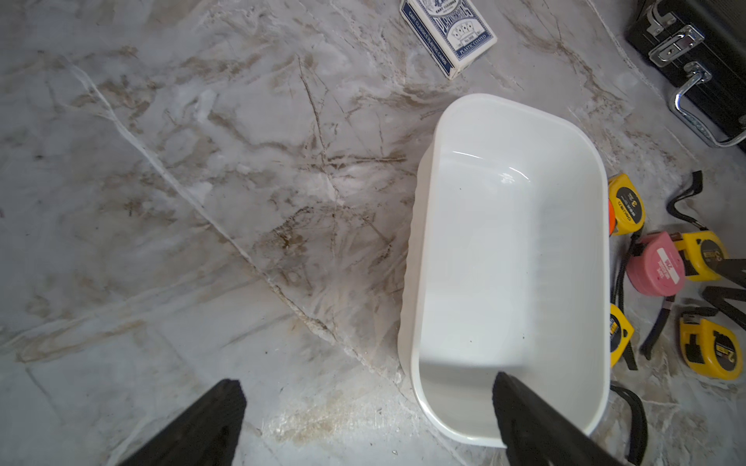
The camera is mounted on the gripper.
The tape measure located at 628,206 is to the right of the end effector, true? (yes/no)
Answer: yes
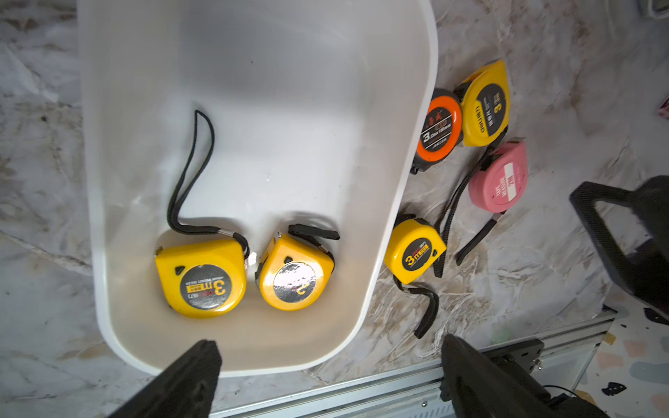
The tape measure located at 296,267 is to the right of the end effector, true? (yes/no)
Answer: no
